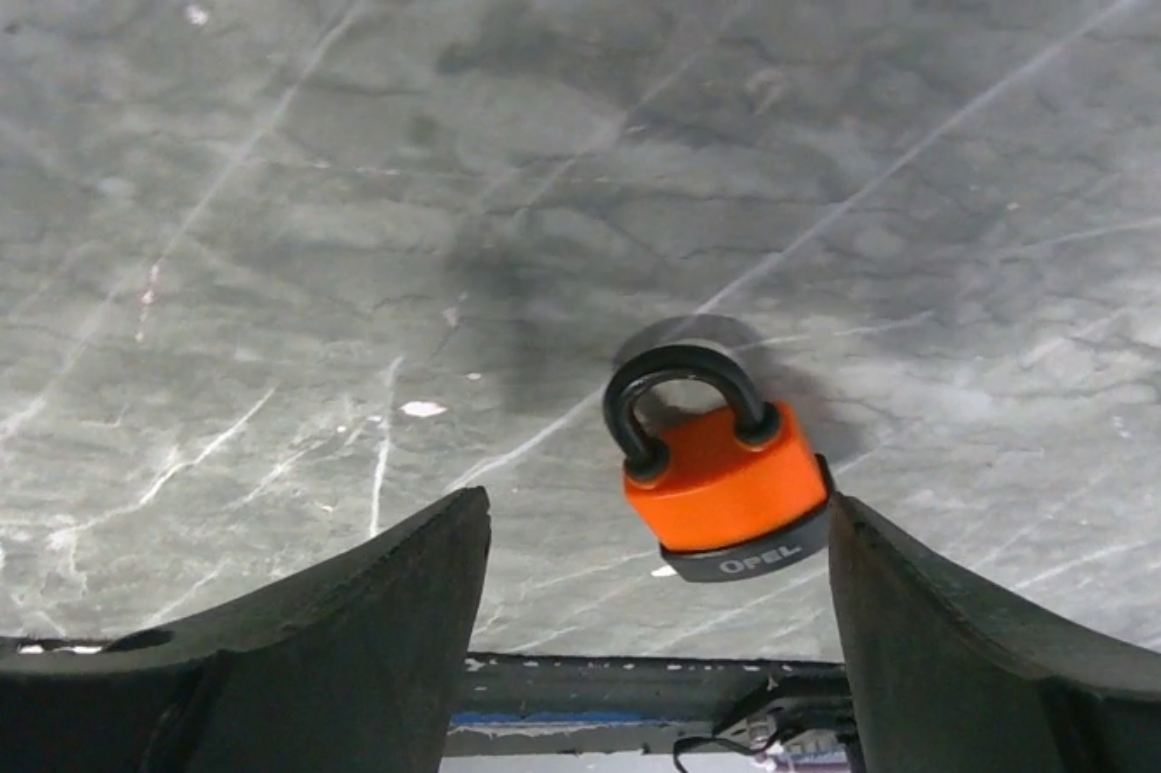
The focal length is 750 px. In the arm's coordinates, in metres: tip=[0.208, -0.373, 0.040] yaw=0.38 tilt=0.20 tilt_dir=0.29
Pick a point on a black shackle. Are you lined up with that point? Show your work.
Black shackle: at (680, 362)
Where the gripper would land: (642, 435)
Offset right in the image ~ 0.009 m
Offset up in the image ~ 0.018 m
Image right, in the arm's axes = (cos(yaw), sin(yaw)) = (cos(0.38), sin(0.38)) = (0.929, 0.371)
Image up, in the arm's axes = (-sin(yaw), cos(yaw)) = (-0.371, 0.929)
Move = offset right * image right + offset up * image up = 0.009 * (0.929, 0.371) + 0.018 * (-0.371, 0.929) = (0.002, 0.020) m
New position = tip + move = (0.208, -0.373) + (0.002, 0.020) = (0.210, -0.353) m
Distance to move = sqrt(0.002**2 + 0.020**2) = 0.02010 m
Lined up (within 0.02 m)? 0.02010 >= 0.02, so no
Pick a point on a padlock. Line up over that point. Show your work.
Padlock: at (727, 479)
Where the gripper would land: (642, 435)
Offset right in the image ~ 0.017 m
Offset up in the image ~ -0.007 m
Image right, in the arm's axes = (cos(yaw), sin(yaw)) = (cos(0.38), sin(0.38)) = (0.929, 0.371)
Image up, in the arm's axes = (-sin(yaw), cos(yaw)) = (-0.371, 0.929)
Move = offset right * image right + offset up * image up = 0.017 * (0.929, 0.371) + (-0.007) * (-0.371, 0.929) = (0.018, 0.000) m
New position = tip + move = (0.208, -0.373) + (0.018, 0.000) = (0.226, -0.373) m
Distance to move = sqrt(0.018**2 + 0.000**2) = 0.018 m
Lined up before the move (within 0.02 m)? 0.018 < 0.02, so yes
